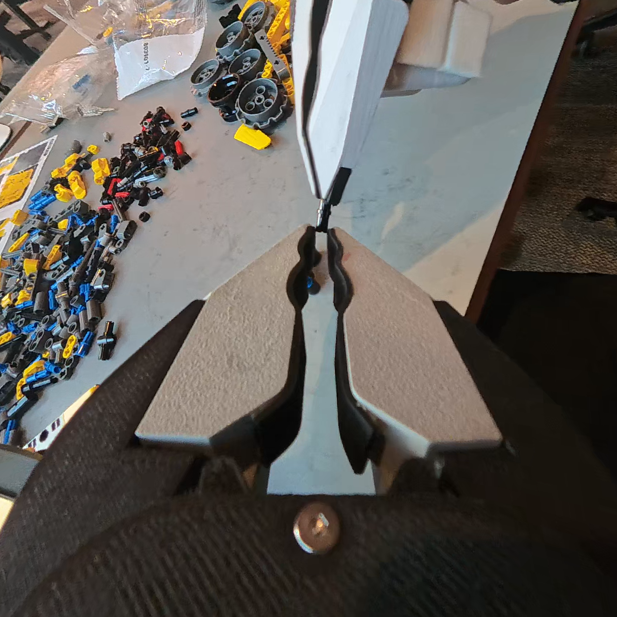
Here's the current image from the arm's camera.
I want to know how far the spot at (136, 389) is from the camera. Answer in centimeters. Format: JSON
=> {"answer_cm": 7.6}
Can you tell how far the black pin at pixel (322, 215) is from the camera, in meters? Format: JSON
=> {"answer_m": 0.142}
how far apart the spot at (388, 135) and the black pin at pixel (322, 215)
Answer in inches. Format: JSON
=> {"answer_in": 4.0}
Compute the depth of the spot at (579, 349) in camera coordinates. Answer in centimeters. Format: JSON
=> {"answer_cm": 21.1}
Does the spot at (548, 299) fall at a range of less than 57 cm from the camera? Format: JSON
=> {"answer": true}
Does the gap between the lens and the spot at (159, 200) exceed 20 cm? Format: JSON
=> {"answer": true}
